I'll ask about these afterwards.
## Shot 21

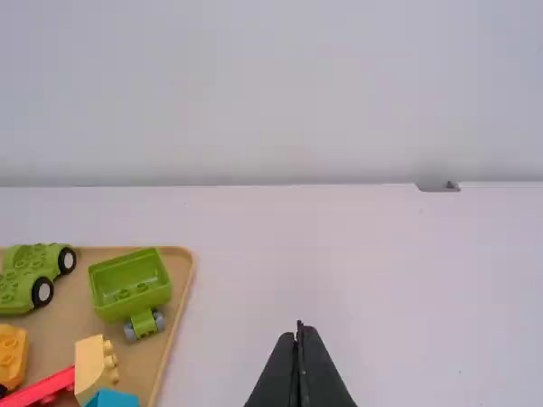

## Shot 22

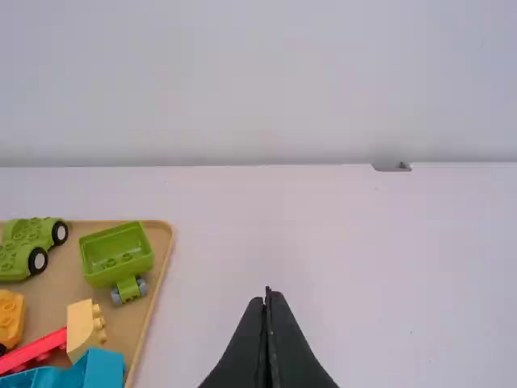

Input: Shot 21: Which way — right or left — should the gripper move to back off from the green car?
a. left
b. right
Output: b.
